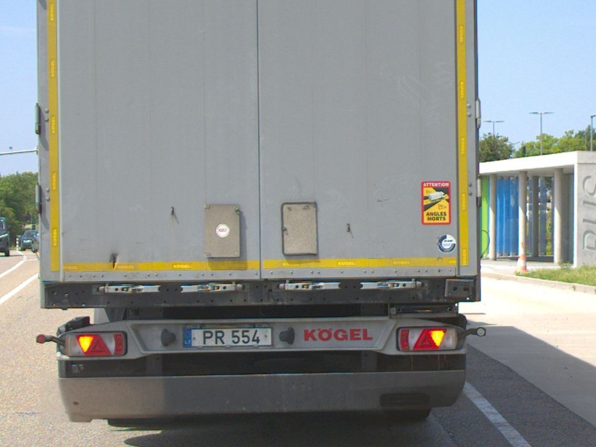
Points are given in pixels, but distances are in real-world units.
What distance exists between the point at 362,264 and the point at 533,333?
1347 cm

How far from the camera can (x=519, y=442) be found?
40.9 feet

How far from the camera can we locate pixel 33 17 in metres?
10.4

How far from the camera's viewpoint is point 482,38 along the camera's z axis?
34.5 feet

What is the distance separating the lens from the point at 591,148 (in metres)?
49.5

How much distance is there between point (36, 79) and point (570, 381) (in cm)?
788

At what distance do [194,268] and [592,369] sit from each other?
845cm

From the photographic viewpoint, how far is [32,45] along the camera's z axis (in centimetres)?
1046

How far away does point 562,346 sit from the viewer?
21360 mm

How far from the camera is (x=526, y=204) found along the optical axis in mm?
68736

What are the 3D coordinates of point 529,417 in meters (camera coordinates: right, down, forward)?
(1.72, 1.44, 13.84)

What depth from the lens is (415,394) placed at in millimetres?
10629

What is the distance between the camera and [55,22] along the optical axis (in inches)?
414

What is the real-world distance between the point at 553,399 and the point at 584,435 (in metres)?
2.54

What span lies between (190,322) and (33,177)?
2702 millimetres

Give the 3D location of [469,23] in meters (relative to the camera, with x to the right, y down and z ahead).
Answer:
(0.94, -1.08, 10.22)

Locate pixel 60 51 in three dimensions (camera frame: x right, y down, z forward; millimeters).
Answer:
(-1322, -949, 10460)

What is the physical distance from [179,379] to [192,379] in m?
0.08
